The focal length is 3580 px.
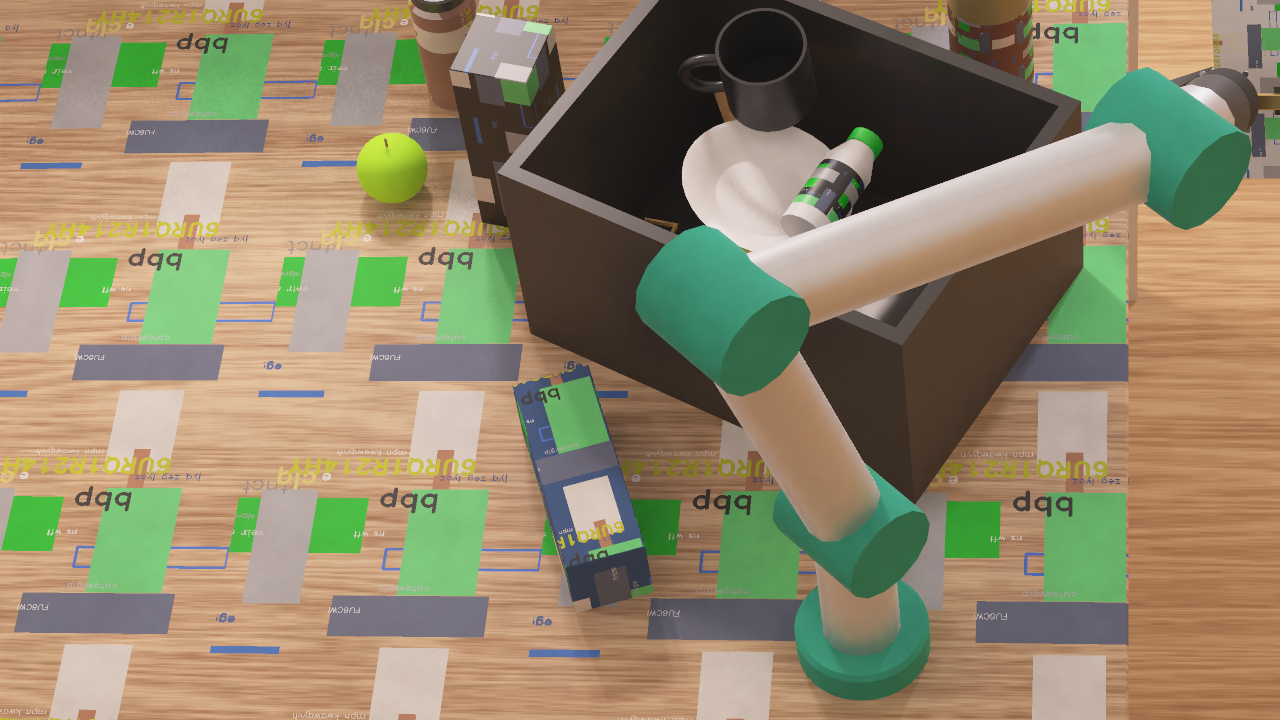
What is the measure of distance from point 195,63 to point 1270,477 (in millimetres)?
1277

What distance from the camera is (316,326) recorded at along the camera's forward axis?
10.691ft

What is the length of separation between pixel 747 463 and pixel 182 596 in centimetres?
50.2

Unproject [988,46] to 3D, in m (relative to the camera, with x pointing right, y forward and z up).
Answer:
(0.313, 3.218, 0.282)

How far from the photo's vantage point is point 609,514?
3.007 metres

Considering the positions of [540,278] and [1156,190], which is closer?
[1156,190]

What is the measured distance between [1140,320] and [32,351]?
1383 mm

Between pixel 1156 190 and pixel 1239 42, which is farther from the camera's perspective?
pixel 1239 42

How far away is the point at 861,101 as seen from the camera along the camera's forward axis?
319.1cm

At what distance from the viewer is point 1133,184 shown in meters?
2.606

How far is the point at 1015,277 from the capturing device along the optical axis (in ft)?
10.046

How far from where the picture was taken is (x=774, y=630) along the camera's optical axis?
9.837ft

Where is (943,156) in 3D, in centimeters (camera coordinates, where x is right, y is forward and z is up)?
(27.0, 318.1, 18.1)

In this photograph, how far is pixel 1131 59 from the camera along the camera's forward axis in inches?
148.98

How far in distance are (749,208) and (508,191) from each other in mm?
215

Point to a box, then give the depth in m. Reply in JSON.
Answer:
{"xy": [502, 96], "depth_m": 3.158}

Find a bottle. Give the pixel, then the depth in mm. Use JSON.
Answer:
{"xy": [834, 184], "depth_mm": 3063}

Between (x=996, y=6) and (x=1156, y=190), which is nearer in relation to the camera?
(x=1156, y=190)

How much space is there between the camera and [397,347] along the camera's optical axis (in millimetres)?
3233
